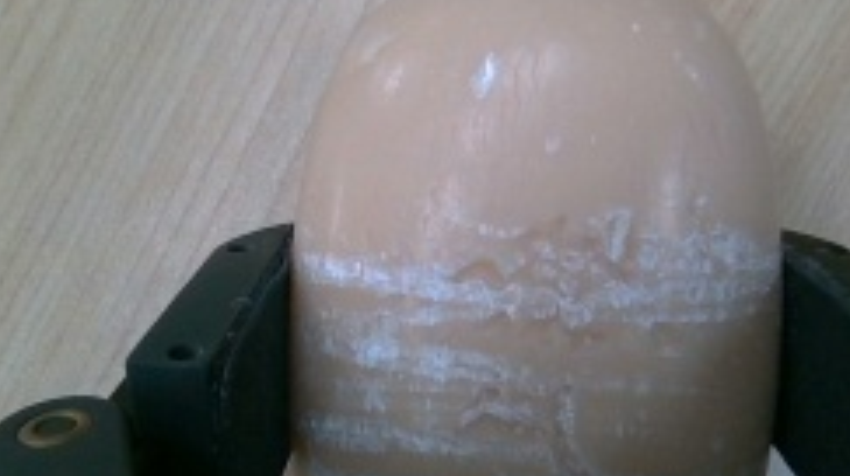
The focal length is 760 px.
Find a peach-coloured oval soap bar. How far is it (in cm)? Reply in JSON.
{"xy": [536, 260], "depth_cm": 7.3}
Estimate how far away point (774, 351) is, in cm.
8.1
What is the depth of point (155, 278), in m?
0.11
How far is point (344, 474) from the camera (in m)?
0.08
